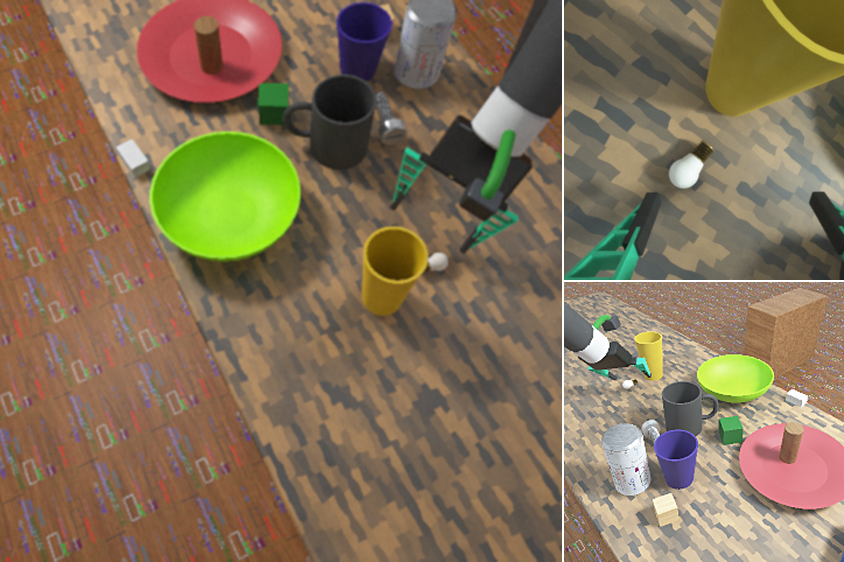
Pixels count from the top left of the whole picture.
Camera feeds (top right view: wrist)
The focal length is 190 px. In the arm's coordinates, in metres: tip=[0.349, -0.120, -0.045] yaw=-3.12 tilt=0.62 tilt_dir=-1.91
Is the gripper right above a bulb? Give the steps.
Bulb: at (690, 166)
Going straight down, the gripper lands at: (717, 187)
Gap right in the image ≈ -0.025 m
Gap up in the image ≈ 0.020 m
Image right, in the arm's axes = (cos(yaw), sin(yaw)) = (cos(-3.12), sin(-3.12)) = (-1.000, -0.022)
Image up, in the arm's axes = (-sin(yaw), cos(yaw)) = (0.022, -1.000)
Move = gap right × image right + gap up × image up = -0.025 × (-1.000, -0.022) + 0.020 × (0.022, -1.000) = (0.025, -0.019) m
New position = tip + move = (0.349, -0.120) + (0.025, -0.019) = (0.374, -0.139) m
Distance to move = √(0.025² + (-0.019)²) = 0.031 m
Lined up (within 0.02 m)? 0.031 ≥ 0.02, so no
